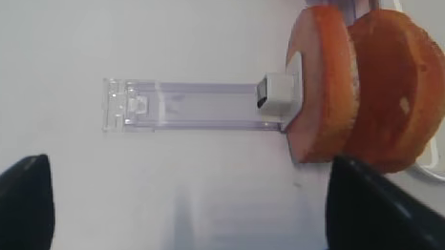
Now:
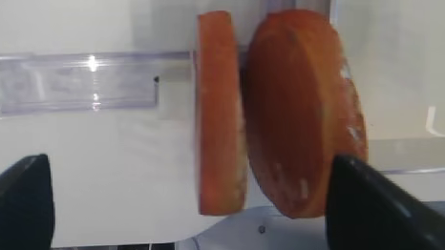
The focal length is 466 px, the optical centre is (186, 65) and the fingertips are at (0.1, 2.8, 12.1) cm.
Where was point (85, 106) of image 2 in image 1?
[192, 125]
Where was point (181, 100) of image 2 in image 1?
[285, 90]
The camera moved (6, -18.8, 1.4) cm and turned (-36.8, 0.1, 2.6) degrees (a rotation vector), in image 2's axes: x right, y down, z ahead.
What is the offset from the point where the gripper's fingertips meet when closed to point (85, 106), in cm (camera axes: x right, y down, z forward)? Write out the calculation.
In image 1: (192, 125)
Lens distortion: small
With the camera's turn undone = (192, 125) rotated by (36.8, -0.1, -2.6) degrees = (187, -199)
Shift in y = -199 - 106 = -305 px
Pixels from centre = -199 - 65 = -264 px
Depth = (focal length * move down - pixels from centre * move ahead) / shift = (466 * (-18.8) - (-264) * 1.4) / (-305) = (-8760.8 - (-369.6)) / (-305) = -8391.2 / (-305) = 27.5 cm
Right of the camera = (x - centre x) * depth / focal length = (85 - 186) * 27.5 / 466 = -6.0 cm
Down from the camera = (y - centre y) * depth / focal length = (106 - 65) * 27.5 / 466 = 2.4 cm
Offset = (right, down, depth) - fingertips = (-6.0, 2.4, 27.5) - (0.1, 2.8, 12.1) = (-6.1, -0.4, 15.4) cm
If I closed now, would that point be between the fingertips? no
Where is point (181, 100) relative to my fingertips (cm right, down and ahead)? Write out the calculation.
In image 1: (285, 90)
Lens distortion: small
With the camera's turn undone = (285, 90) rotated by (36.8, -0.1, -2.6) degrees = (298, -252)
Shift in y = -252 - 100 = -352 px
Pixels from centre = -252 - 65 = -317 px
Depth = (focal length * move down - pixels from centre * move ahead) / shift = (466 * (-18.8) - (-317) * 1.4) / (-352) = (-8760.8 - (-443.8)) / (-352) = -8317 / (-352) = 23.6 cm
Right of the camera = (x - centre x) * depth / focal length = (181 - 186) * 23.6 / 466 = -0.3 cm
Down from the camera = (y - centre y) * depth / focal length = (100 - 65) * 23.6 / 466 = 1.8 cm
Offset = (right, down, depth) - fingertips = (-0.3, 1.8, 23.6) - (0.1, 2.8, 12.1) = (-0.4, -1.0, 11.5) cm
If I closed now, would that point be between the fingertips? no
